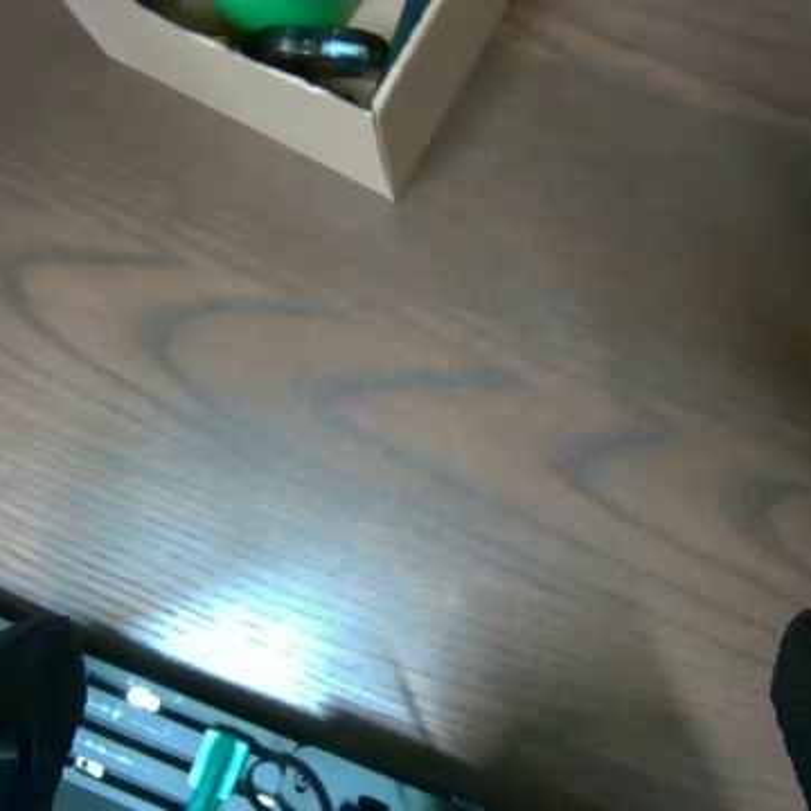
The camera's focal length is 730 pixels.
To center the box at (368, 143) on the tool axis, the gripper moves 28 millimetres to the left and 40 millimetres up.
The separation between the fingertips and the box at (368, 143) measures 293 millimetres.
